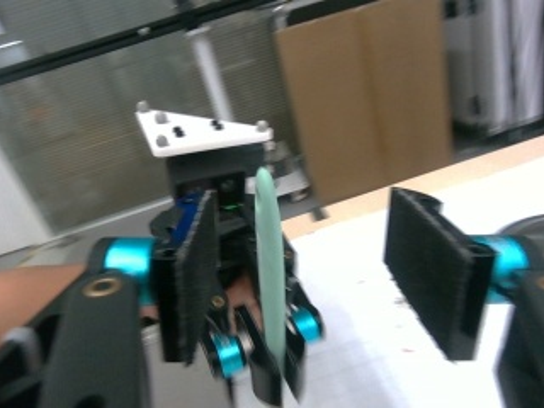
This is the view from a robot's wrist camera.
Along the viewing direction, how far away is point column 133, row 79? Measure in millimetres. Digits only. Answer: 2167
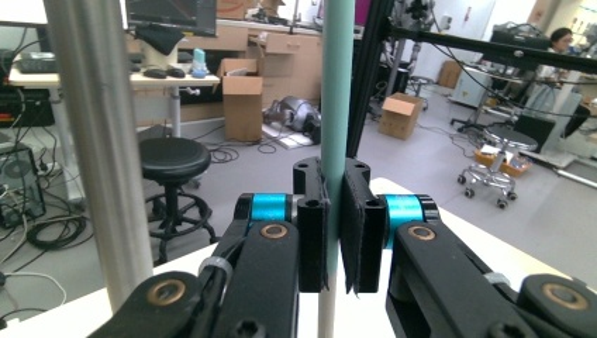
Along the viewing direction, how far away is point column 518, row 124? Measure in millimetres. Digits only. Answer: 2972
